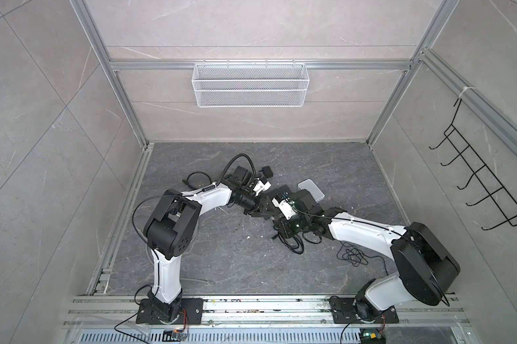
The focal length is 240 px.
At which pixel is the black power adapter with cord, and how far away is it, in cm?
(267, 172), 109.8 cm
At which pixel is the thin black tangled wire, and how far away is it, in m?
(348, 251), 0.869 m
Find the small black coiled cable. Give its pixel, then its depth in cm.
(186, 181), 106.2 cm
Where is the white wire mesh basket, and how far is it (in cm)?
(286, 87), 90.9 cm
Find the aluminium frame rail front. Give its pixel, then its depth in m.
(84, 310), 0.764 m
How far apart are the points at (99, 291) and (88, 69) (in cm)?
77.5
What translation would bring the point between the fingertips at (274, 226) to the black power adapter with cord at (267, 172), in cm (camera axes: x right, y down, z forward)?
-0.8, -19.4, 21.5
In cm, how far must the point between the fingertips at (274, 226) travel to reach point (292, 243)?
9.3
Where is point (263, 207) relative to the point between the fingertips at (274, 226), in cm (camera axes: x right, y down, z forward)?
-4.6, -8.3, -6.4
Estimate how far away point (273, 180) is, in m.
1.083
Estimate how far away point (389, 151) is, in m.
1.136
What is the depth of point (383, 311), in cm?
62.8
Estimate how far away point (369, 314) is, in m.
0.654
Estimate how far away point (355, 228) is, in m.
0.567
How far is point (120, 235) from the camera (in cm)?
93.3
